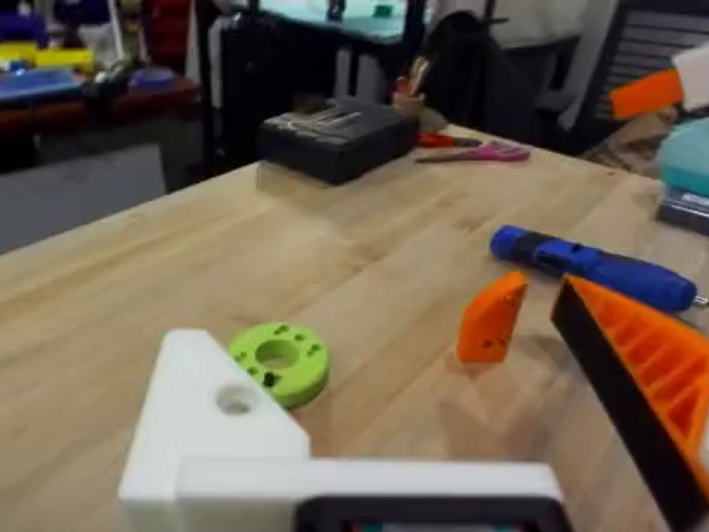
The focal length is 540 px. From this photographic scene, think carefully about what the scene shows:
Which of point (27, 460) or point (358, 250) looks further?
point (358, 250)

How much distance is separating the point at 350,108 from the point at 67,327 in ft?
1.943

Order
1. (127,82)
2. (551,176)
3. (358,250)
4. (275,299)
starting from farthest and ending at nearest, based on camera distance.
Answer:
(127,82), (551,176), (358,250), (275,299)

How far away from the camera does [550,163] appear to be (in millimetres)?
929

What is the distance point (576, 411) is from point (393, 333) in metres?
0.167

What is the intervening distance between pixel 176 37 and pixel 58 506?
4257 mm

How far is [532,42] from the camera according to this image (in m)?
1.759

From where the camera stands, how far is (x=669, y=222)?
30.00 inches

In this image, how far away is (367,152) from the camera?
0.824 metres

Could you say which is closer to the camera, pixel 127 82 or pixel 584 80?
pixel 127 82

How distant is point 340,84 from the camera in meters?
2.501

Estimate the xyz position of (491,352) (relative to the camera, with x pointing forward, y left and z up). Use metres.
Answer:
(0.492, -0.121, -0.077)

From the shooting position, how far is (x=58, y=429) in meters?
0.391

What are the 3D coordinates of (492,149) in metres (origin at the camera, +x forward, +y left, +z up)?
(0.932, -0.230, 0.195)

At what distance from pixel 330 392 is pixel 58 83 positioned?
1.321 metres

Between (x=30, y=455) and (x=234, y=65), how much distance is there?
2.481 m

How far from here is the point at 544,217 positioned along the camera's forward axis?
2.479 ft

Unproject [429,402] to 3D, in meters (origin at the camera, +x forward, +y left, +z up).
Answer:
(0.449, -0.061, -0.112)

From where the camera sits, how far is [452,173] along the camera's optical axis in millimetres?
865

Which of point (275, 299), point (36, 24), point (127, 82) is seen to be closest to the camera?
point (275, 299)

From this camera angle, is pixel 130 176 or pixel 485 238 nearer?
pixel 485 238

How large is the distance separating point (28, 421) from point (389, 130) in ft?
2.115

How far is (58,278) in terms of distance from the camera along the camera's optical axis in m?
0.551
